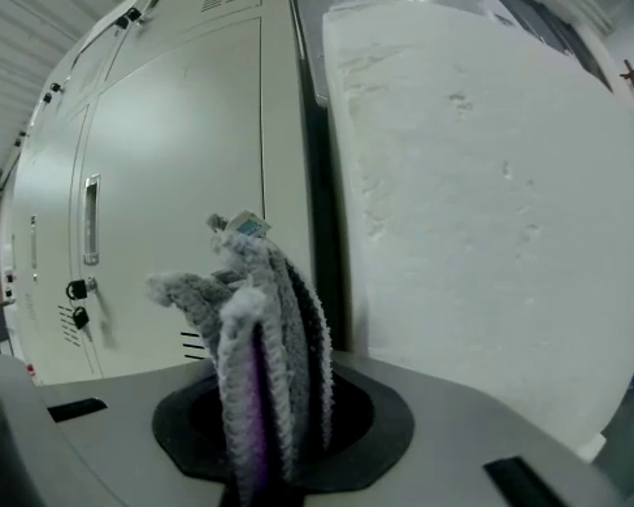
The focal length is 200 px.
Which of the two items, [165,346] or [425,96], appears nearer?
[425,96]

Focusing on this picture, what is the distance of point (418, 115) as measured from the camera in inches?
2.82

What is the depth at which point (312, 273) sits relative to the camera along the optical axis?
0.437 ft

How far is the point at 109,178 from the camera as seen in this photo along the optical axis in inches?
5.34

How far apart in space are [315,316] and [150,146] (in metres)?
0.212

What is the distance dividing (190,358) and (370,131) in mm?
207

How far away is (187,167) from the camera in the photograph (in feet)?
0.432

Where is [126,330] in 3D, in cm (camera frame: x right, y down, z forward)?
(-19.5, 8.4, 14.0)

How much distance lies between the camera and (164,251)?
0.135 meters

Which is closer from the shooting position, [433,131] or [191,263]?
[433,131]

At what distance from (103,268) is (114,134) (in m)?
0.160

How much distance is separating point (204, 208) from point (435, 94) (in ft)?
0.524

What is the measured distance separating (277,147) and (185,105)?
110 mm

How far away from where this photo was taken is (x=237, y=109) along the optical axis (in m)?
0.128

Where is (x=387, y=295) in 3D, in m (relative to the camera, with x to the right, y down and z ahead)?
(0.032, 0.019, 0.088)

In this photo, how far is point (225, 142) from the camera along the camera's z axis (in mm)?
129

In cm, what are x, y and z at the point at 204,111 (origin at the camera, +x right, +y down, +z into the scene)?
(-9.3, -12.5, 12.9)

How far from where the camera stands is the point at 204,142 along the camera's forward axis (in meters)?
0.130

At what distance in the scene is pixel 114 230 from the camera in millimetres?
137

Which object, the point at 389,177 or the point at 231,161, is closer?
the point at 389,177
